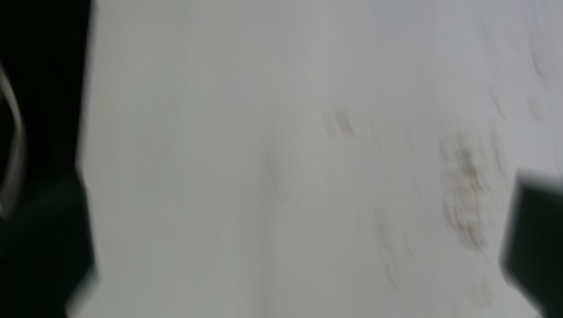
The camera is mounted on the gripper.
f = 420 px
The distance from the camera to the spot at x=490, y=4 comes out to 0.295 metres.
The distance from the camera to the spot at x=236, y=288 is 0.241 metres.
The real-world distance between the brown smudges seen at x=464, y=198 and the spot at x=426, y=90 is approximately 0.073 metres.
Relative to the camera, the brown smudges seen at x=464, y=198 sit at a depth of 0.264 metres.
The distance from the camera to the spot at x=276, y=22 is 0.279 metres.
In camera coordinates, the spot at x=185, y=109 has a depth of 0.261 metres.
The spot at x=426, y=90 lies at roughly 0.278 metres from the camera.
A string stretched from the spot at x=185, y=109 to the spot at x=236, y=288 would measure 0.112 metres.
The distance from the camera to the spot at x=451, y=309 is 0.249 metres.
